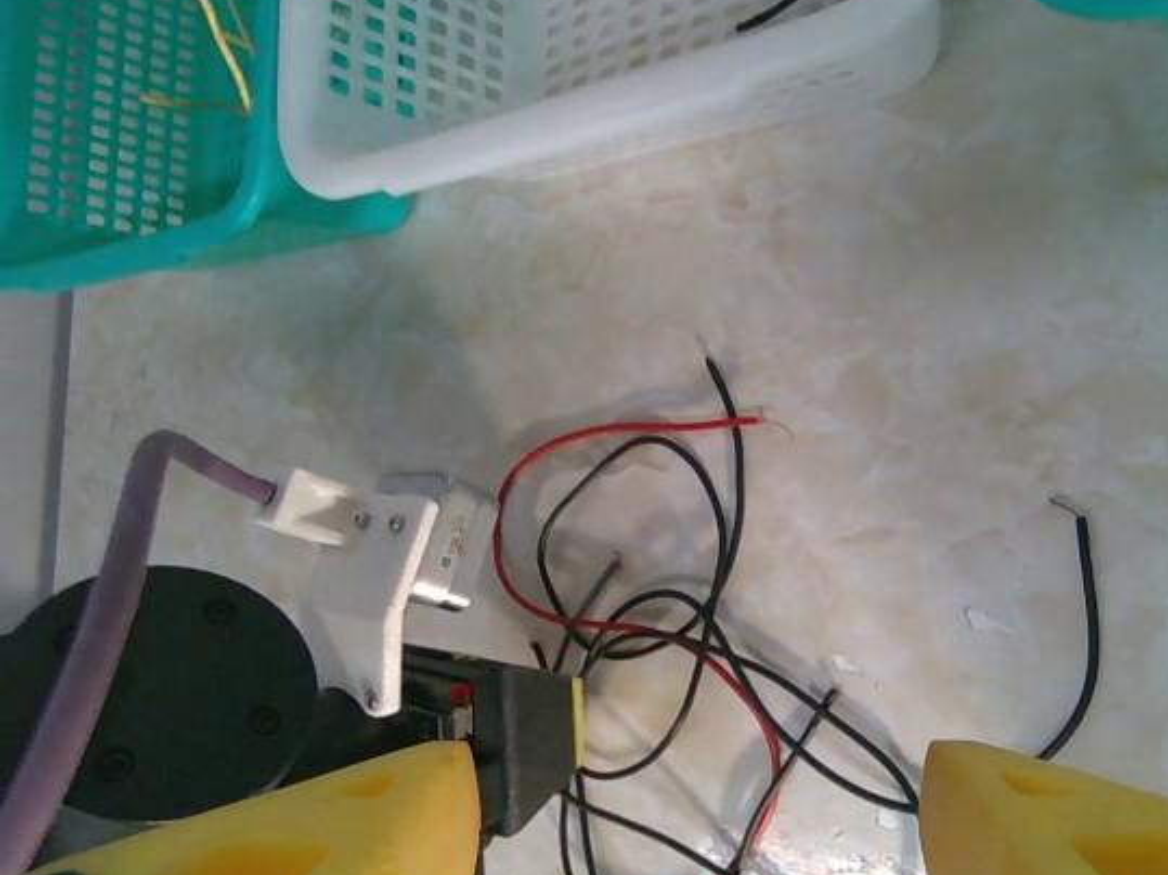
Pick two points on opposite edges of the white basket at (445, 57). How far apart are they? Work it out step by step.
Physical size ≈ 24.5 cm
Edges: (280, 66), (930, 66)
Size in pixels = 930 - 280 = 650 px
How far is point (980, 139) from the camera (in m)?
0.293
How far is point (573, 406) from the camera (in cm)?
37.9
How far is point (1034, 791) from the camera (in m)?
0.077
